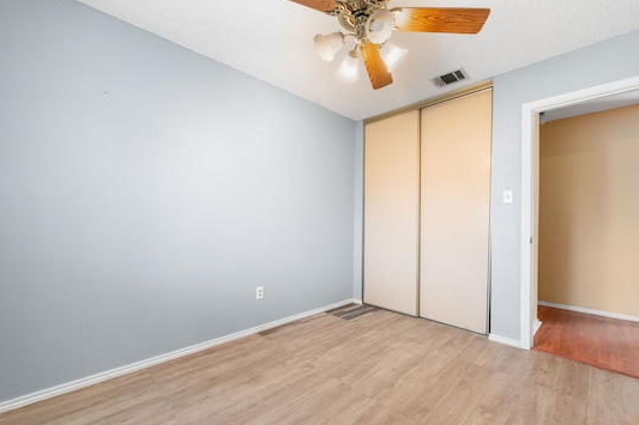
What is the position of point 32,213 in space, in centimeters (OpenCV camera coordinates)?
(-168, 1, 157)

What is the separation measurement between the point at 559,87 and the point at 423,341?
7.86 feet

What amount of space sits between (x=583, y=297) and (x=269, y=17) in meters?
4.52

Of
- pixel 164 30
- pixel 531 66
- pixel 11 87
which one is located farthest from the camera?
pixel 531 66

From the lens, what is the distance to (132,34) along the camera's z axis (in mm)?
1986

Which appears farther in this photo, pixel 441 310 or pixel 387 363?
pixel 441 310

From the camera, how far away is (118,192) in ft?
6.17

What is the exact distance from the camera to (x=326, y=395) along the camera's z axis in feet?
5.56

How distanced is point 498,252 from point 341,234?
1695 mm

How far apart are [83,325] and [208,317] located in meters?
0.84

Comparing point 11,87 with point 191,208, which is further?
point 191,208

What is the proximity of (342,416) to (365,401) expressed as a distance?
0.63 ft

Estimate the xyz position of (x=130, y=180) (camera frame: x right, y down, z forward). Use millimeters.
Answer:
(-1349, -225, 1935)

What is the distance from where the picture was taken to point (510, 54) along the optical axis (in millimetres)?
2303

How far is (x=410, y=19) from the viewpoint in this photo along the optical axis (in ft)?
4.93

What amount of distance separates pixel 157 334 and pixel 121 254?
2.19 ft

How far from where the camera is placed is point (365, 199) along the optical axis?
368cm

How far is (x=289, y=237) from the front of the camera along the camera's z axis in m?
2.96

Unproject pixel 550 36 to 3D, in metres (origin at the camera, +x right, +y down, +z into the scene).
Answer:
(1.67, -1.27, 2.09)

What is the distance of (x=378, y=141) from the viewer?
11.7ft

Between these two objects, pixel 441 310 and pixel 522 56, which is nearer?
pixel 522 56

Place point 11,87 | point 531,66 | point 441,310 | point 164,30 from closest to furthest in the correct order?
1. point 11,87
2. point 164,30
3. point 531,66
4. point 441,310

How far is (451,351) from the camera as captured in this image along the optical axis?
2.30 meters
